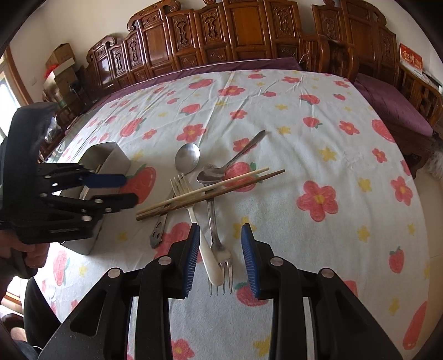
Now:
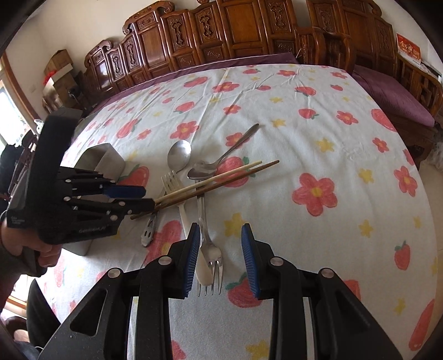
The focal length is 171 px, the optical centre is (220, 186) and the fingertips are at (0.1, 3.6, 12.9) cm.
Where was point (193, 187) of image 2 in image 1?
[202, 190]
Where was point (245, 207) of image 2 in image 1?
[253, 211]
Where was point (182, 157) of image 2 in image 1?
[191, 160]
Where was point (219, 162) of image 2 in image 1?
[227, 167]
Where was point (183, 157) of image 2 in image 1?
[191, 160]
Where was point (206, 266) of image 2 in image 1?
[217, 267]
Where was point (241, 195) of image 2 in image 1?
[249, 200]
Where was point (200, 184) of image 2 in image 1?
[209, 188]
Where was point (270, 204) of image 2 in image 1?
[276, 209]
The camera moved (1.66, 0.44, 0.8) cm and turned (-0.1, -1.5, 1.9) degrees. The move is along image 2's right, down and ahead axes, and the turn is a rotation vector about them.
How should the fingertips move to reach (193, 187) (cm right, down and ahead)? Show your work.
In image 1: (202, 190)
Lens distortion: small
Without the rotation = (202, 190) rotated by (0.1, 1.5, -1.9) degrees = (207, 190)
Parallax in x = 207 - 193 = 14 px
Pixels from centre = 207 - 220 = -13 px
Depth = (focal length * move right - pixels from centre * move ahead) / parallax = (171 * 1.66 - (-13) * 0.8) / 14 = (283.86 - (-10.4)) / 14 = 294.26 / 14 = 21.0 cm
Right of the camera = (x - centre x) * depth / focal length = (193 - 220) * 21.0 / 171 = -3.3 cm
Down from the camera = (y - centre y) * depth / focal length = (187 - 186) * 21.0 / 171 = 0.1 cm
From the fingertips = (right, down, depth) - fingertips = (-3.3, 0.1, 21.0) - (0.1, 3.6, 12.9) = (-3.4, -3.5, 8.1) cm
Between the fingers? no
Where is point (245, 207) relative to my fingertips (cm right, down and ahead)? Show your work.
In image 1: (253, 211)
Lens distortion: small
Without the rotation = (253, 211) rotated by (0.1, 1.5, -1.9) degrees = (258, 210)
Parallax in x = 258 - 245 = 13 px
Pixels from centre = 258 - 220 = 38 px
Depth = (focal length * move right - pixels from centre * move ahead) / parallax = (171 * 1.66 - 38 * 0.8) / 13 = (283.86 - 30.4) / 13 = 253.46 / 13 = 19.5 cm
Right of the camera = (x - centre x) * depth / focal length = (245 - 220) * 19.5 / 171 = 2.9 cm
Down from the camera = (y - centre y) * depth / focal length = (207 - 186) * 19.5 / 171 = 2.4 cm
From the fingertips = (right, down, depth) - fingertips = (2.9, 2.4, 19.5) - (0.1, 3.6, 12.9) = (2.8, -1.2, 6.6) cm
Between the fingers? no
